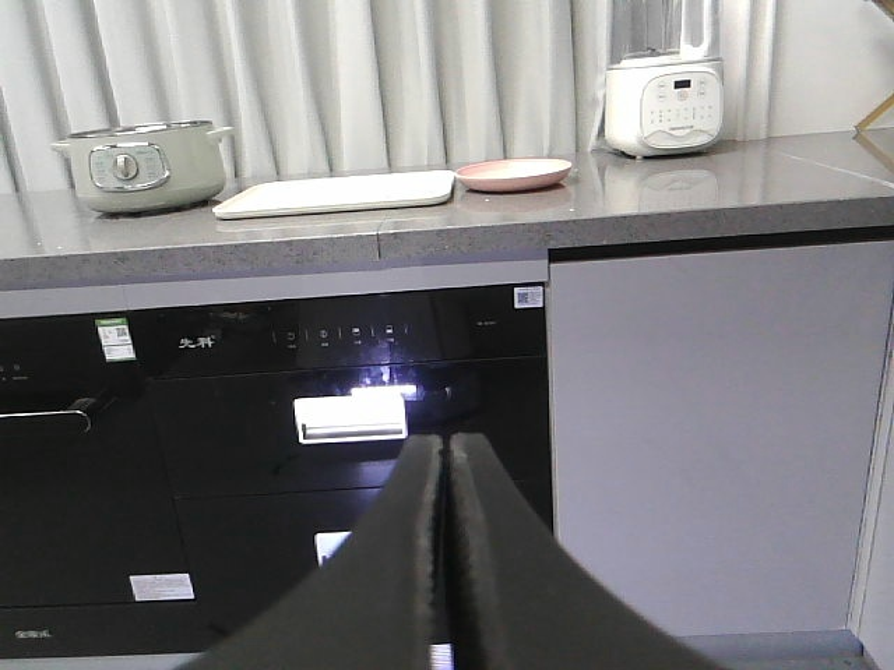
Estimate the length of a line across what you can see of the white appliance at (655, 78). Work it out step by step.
Real span ≈ 20.7 cm
Endpoints: (606, 78), (721, 78)
Span in the image = 721 - 606 = 115 px
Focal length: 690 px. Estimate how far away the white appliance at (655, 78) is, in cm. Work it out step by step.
Distance = focal length · real span / span in the image = 690 · 20.7 / 115 = 124.2 cm
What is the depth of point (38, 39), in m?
1.499
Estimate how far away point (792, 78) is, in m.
1.436
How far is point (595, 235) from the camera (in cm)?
91.5
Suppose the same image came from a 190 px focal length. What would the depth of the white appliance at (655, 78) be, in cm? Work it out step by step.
Distance = focal length · real span / span in the image = 190 · 20.7 / 115 = 34.2 cm
